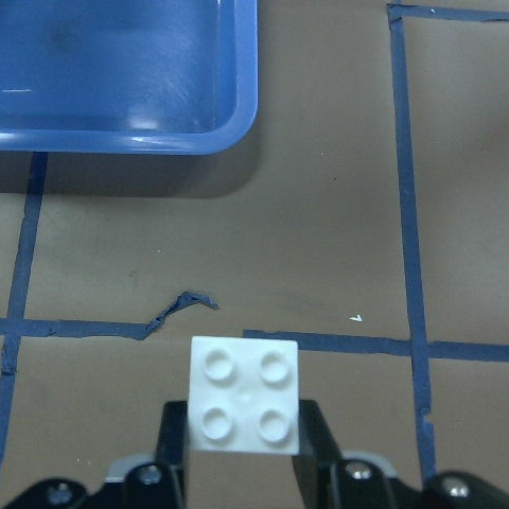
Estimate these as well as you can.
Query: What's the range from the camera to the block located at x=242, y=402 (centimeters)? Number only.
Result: 14.1
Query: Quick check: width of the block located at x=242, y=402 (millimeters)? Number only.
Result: 31
